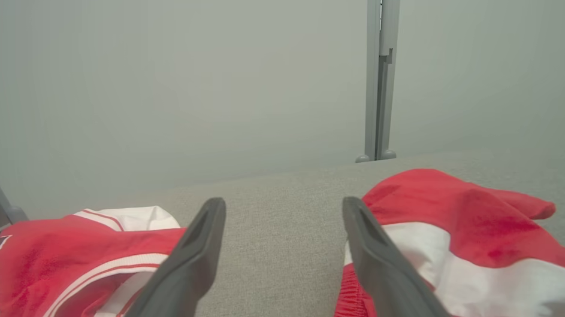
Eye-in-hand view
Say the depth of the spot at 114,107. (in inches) The depth is 27 in.
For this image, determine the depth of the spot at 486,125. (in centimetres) Roughly 78 cm from the viewpoint.
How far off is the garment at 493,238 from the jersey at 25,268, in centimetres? Estimated: 33 cm.
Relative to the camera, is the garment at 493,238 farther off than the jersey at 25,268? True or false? false
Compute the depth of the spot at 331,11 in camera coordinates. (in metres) 0.65 m from the camera.
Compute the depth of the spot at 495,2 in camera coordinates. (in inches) I'd estimate 26 in.
